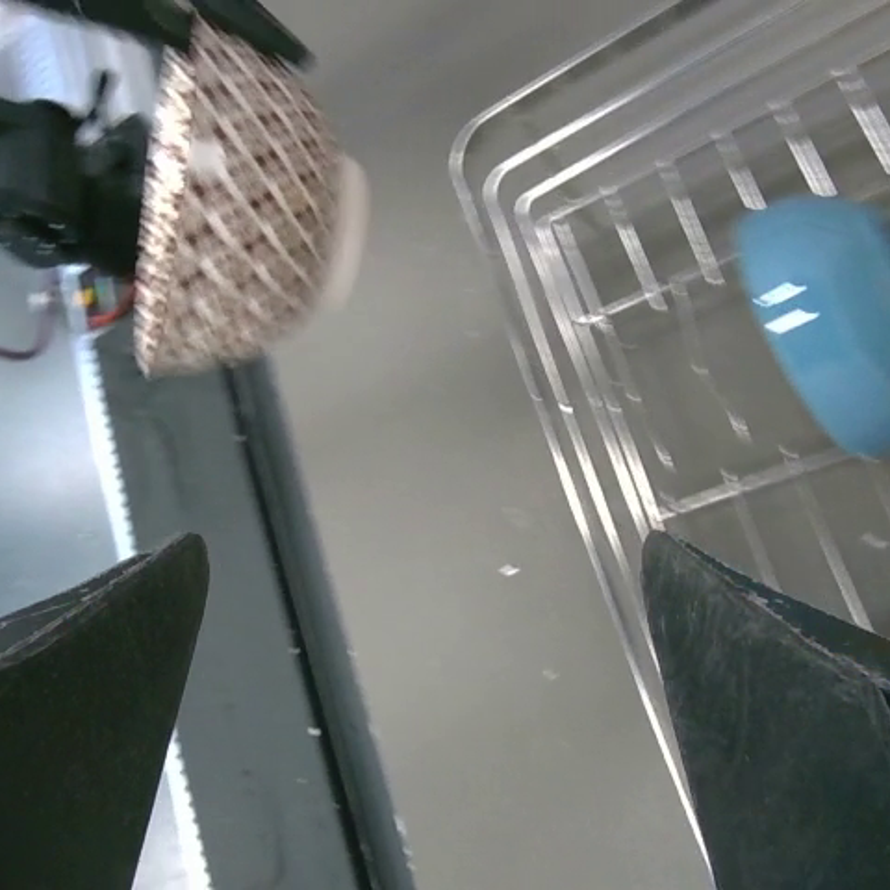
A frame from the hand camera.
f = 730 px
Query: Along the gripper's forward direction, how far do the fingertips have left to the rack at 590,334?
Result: around 23.3 centimetres
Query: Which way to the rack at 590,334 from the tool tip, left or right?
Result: right
